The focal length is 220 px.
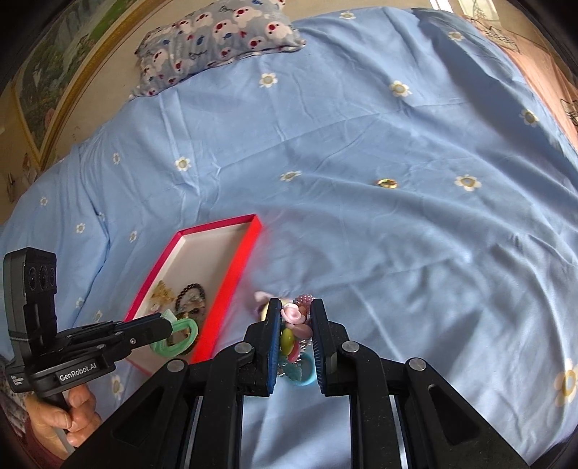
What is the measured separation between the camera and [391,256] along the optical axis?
23.1 centimetres

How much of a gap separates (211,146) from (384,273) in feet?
1.768

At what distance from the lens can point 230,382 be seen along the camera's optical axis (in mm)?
61

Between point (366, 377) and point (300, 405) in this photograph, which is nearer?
point (366, 377)

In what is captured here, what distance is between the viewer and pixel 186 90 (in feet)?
1.548

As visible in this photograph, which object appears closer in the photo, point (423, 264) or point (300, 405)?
point (300, 405)

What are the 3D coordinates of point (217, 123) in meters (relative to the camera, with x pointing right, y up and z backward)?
(-0.207, 0.338, -0.509)

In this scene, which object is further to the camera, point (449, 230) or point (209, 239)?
point (209, 239)

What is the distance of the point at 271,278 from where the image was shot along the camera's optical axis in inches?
11.16

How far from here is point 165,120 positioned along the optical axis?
49.8cm

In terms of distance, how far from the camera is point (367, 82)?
0.390m

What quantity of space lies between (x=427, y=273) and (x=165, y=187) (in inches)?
26.58

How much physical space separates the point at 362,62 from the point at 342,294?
52.3 cm

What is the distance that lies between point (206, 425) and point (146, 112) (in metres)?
0.780

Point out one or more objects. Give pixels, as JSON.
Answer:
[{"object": "patterned pillow", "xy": [220, 43]}]

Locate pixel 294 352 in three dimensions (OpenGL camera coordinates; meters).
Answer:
(0.000, -0.054, -0.107)

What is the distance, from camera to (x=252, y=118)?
0.495 metres

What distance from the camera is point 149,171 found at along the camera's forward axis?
0.558 m
